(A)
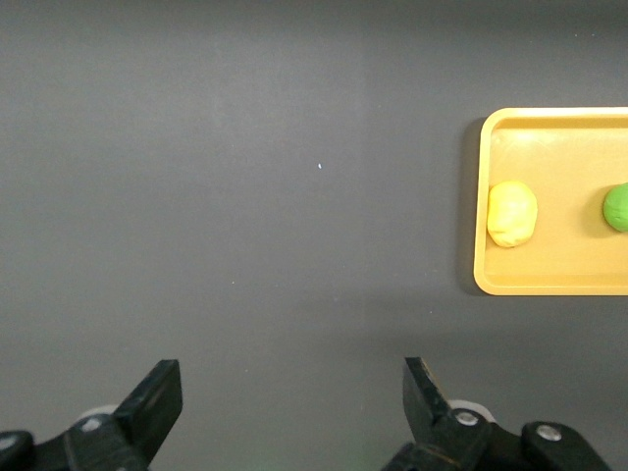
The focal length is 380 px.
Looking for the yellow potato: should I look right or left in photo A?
Right
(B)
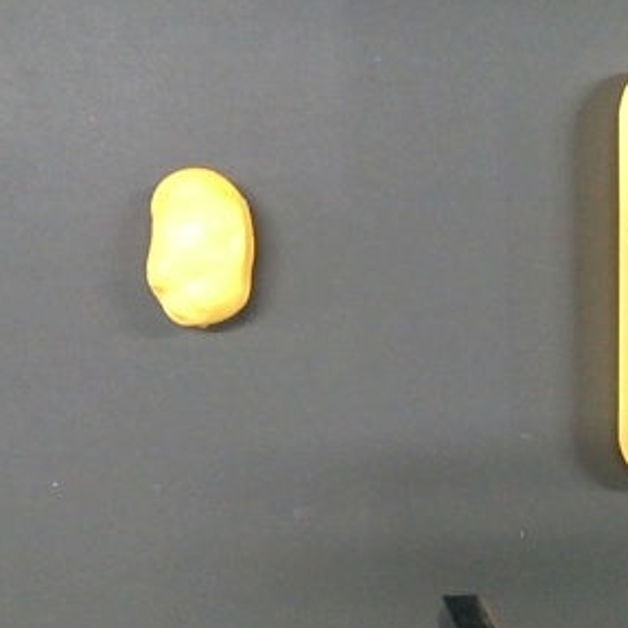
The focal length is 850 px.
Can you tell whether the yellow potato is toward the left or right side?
Left
